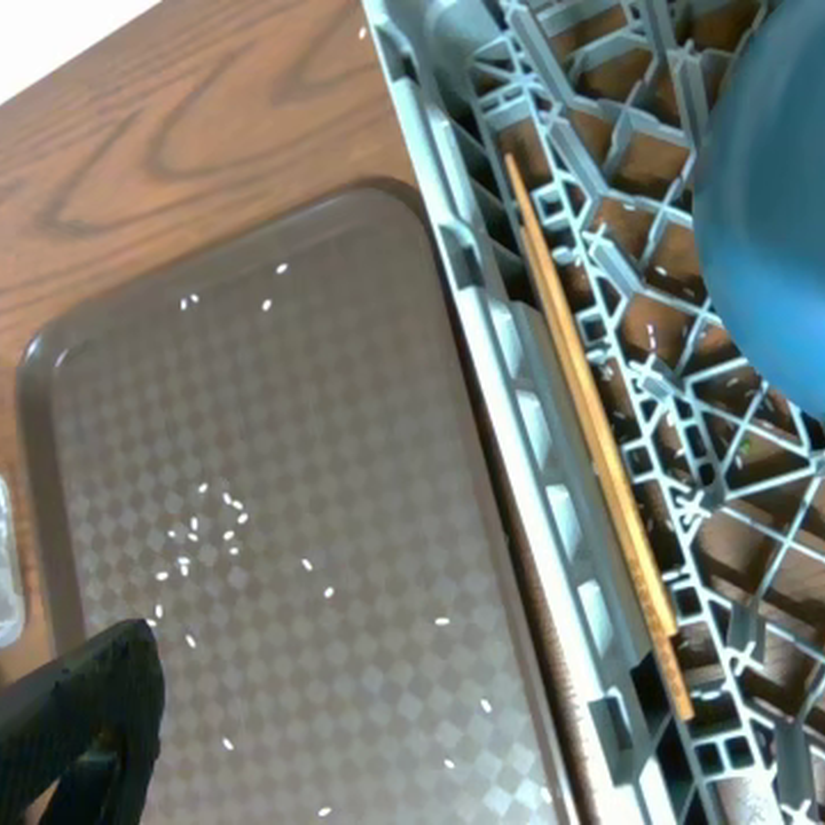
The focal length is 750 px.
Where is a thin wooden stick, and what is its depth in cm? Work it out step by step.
Location: (633, 541)
Edges: (505, 156), (691, 715)
Size in pixels = √((691 - 505)² + (715 - 156)²) = 589 px
Actual size ≈ 27.5 cm
Distance from the camera = focal length · actual size / size in pixels = 750 · 27.5 / 589 = 35.0 cm
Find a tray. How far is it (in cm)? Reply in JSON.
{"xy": [266, 512], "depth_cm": 42.0}
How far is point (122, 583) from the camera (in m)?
0.449
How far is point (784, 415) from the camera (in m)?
0.330
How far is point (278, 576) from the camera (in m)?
0.415
